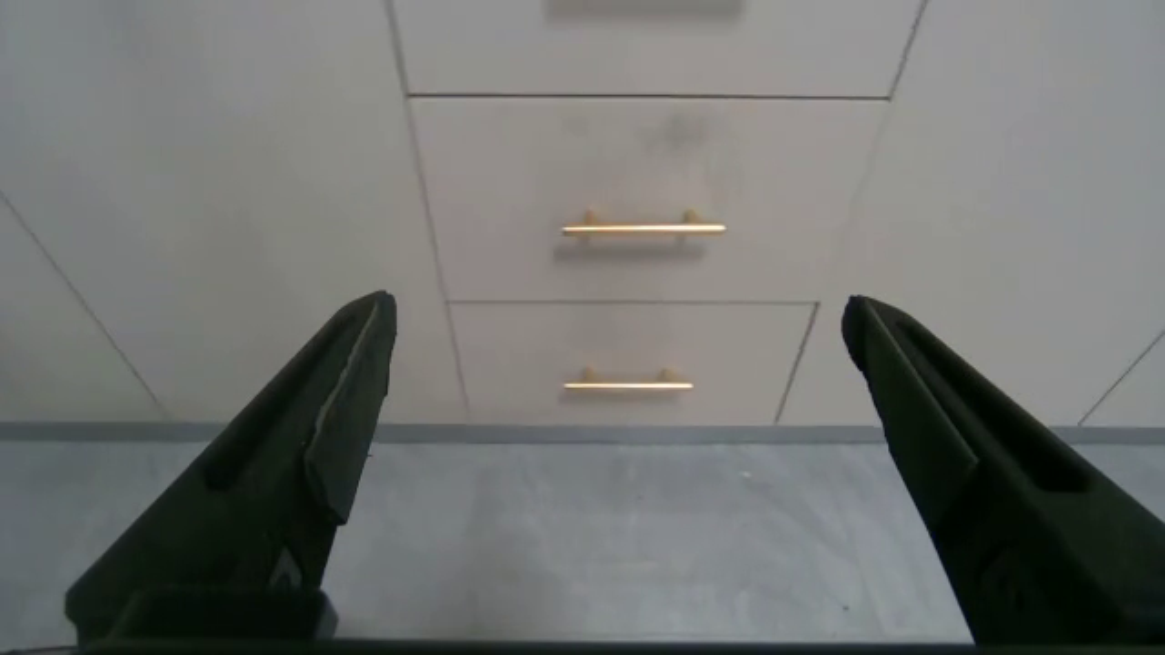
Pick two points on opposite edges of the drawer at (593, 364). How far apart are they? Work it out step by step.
Real size ≈ 39.8 cm
Endpoints: (461, 364), (792, 364)
Apparent size = 792 - 461 = 331 px
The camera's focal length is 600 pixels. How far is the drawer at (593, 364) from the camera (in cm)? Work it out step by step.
Depth = focal length * real size / apparent size = 600 * 39.8 / 331 = 72.1 cm
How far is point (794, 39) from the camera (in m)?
0.455
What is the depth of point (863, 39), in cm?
45.4
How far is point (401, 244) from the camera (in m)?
0.590
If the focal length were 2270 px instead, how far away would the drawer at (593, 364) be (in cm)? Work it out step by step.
Depth = focal length * real size / apparent size = 2270 * 39.8 / 331 = 272.9 cm
